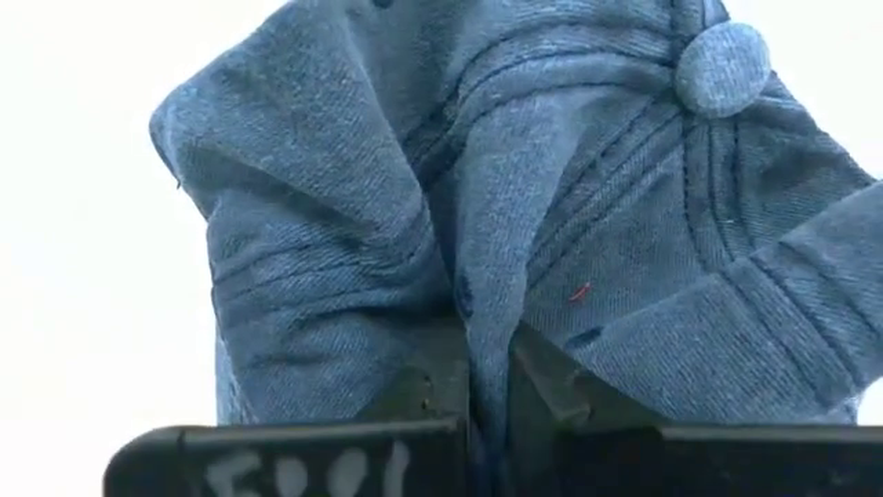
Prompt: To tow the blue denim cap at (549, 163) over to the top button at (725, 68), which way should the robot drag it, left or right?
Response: Right

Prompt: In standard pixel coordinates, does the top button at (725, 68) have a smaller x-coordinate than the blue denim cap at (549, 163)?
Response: No

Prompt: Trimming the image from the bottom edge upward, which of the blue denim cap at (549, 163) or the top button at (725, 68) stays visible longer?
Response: The top button

